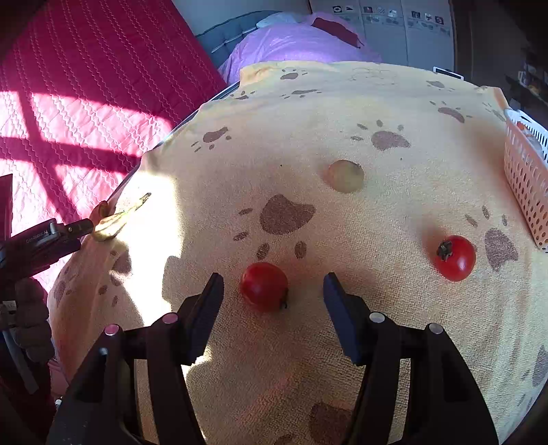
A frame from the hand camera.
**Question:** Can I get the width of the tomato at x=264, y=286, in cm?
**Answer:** 2.9 centimeters or so.

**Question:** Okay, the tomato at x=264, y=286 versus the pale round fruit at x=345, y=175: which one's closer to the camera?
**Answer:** The tomato is closest.

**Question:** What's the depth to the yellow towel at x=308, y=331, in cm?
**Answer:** 11.0 centimeters, roughly.

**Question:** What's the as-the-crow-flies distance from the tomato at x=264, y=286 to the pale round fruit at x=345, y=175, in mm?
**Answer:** Around 99 millimeters.

